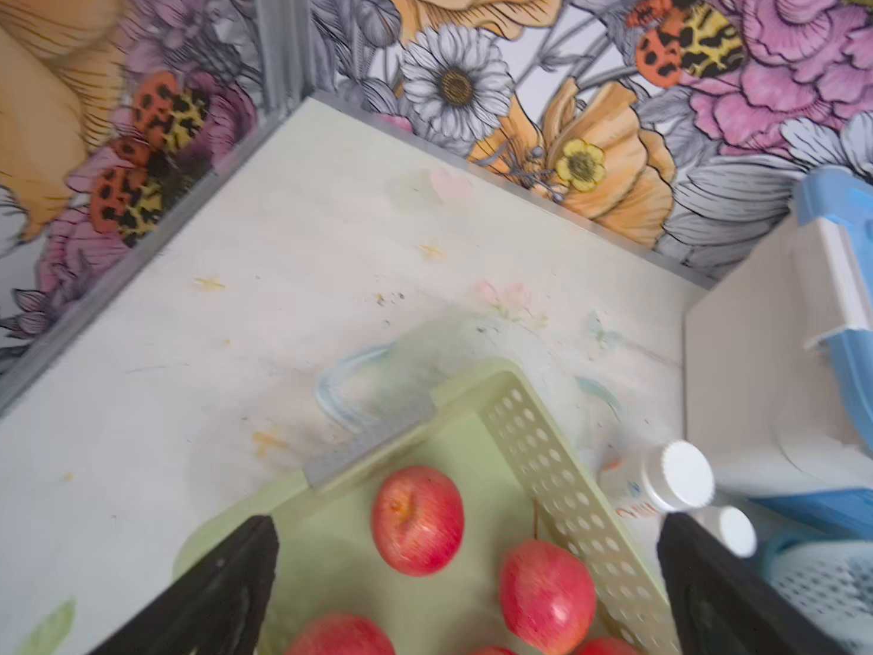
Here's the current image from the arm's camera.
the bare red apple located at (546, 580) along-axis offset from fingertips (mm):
86
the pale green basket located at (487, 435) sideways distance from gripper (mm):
right by 11
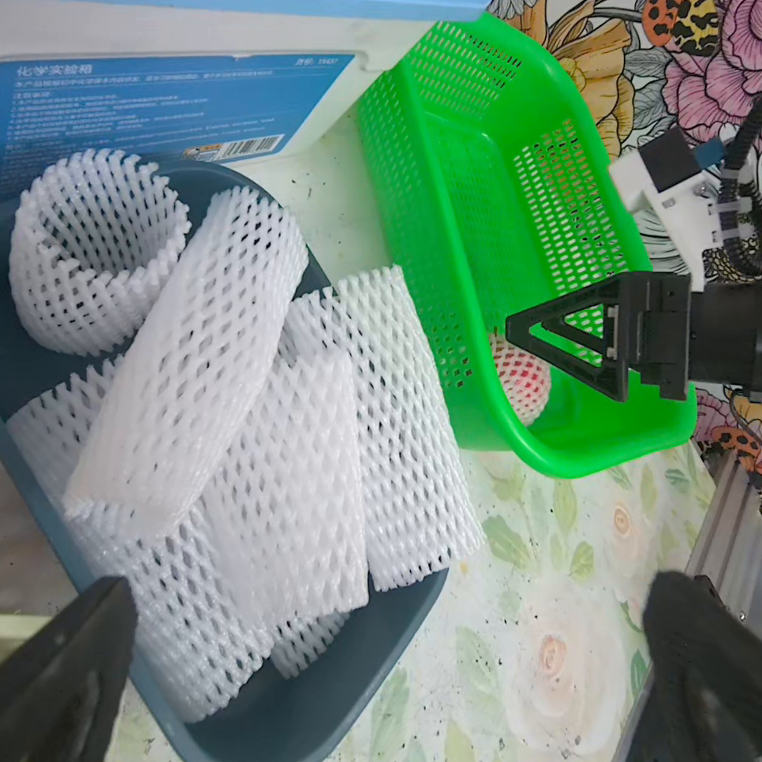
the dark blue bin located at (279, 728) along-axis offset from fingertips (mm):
62
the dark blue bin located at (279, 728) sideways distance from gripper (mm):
left by 49
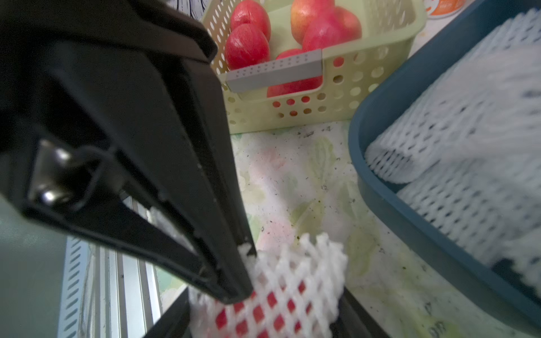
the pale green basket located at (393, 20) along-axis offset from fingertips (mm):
135
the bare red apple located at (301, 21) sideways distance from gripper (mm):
right by 41
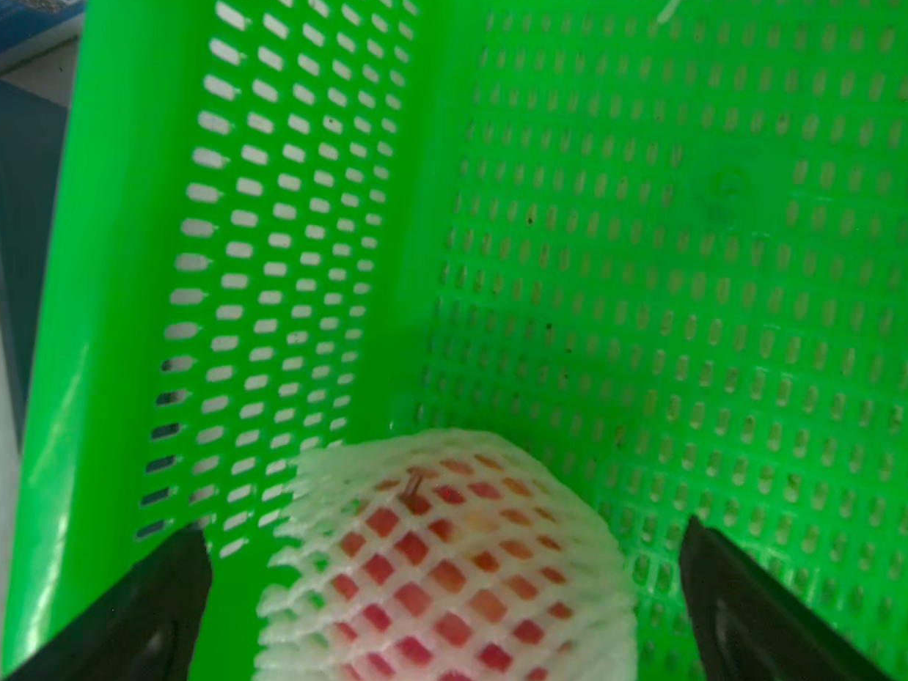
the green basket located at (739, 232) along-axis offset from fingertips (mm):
74
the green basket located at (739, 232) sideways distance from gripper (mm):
right by 86
